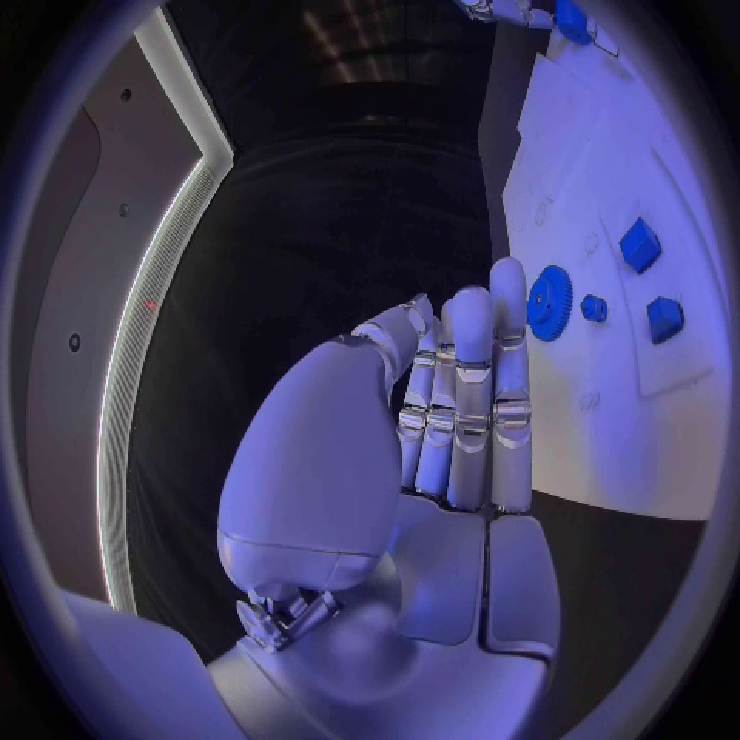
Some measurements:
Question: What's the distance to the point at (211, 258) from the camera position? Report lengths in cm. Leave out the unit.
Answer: 79.9

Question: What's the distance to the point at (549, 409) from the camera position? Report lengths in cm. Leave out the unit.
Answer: 15.5

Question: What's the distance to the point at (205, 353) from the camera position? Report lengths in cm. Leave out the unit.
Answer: 68.8

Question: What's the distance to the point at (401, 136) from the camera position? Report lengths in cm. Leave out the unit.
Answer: 78.6

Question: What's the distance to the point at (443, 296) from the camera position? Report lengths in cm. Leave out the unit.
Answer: 61.2

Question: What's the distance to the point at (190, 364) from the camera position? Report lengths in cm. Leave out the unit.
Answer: 69.6

